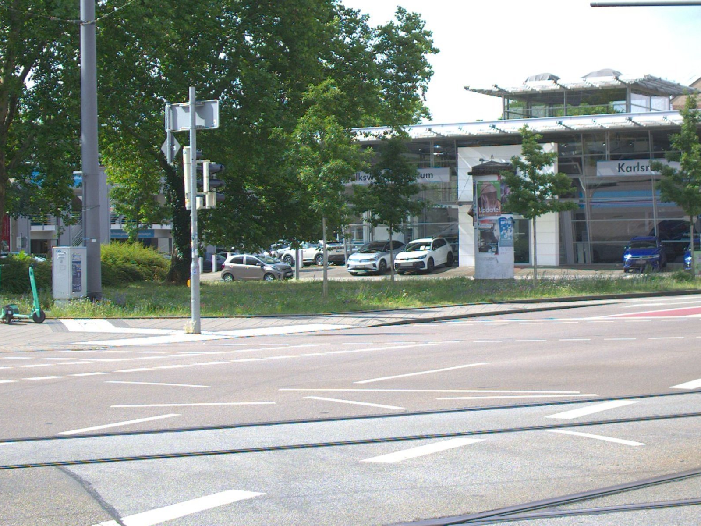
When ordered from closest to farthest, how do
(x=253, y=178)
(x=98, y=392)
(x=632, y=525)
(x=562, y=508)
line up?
(x=632, y=525) < (x=562, y=508) < (x=98, y=392) < (x=253, y=178)

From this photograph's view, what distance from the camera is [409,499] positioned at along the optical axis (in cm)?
883

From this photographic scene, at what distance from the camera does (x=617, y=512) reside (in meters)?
8.39

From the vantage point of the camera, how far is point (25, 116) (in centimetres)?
4821

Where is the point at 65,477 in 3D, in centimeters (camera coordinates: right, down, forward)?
(-188, 141, 991)

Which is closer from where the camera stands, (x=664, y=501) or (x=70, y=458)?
(x=664, y=501)

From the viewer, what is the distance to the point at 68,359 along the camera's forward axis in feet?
70.4

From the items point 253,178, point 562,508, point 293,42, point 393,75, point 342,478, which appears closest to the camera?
point 562,508

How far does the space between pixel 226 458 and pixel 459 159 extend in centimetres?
6944

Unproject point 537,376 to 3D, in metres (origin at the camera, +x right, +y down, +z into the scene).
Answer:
(2.05, 1.24, 16.53)

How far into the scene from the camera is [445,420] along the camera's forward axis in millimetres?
12843

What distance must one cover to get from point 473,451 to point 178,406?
159 inches

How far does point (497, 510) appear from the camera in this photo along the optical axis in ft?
27.9

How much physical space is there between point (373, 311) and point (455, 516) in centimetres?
2504

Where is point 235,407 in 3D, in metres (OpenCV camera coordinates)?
(-1.07, 1.34, 14.02)

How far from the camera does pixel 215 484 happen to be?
30.7 feet

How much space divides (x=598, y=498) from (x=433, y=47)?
46424 mm

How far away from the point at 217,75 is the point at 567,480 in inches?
1645

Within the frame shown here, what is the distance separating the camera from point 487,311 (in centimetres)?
3370

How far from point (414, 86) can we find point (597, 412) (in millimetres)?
42331

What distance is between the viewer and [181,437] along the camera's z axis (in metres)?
11.9

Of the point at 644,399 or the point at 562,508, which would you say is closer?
the point at 562,508

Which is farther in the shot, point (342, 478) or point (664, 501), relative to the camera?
point (342, 478)
